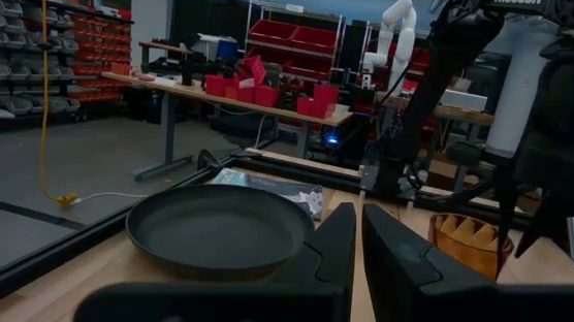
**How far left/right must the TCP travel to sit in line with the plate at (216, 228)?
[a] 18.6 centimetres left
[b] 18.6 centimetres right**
a

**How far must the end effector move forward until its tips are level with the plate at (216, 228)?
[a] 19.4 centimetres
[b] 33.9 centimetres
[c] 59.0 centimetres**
b

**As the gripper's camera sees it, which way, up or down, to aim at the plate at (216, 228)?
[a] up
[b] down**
b

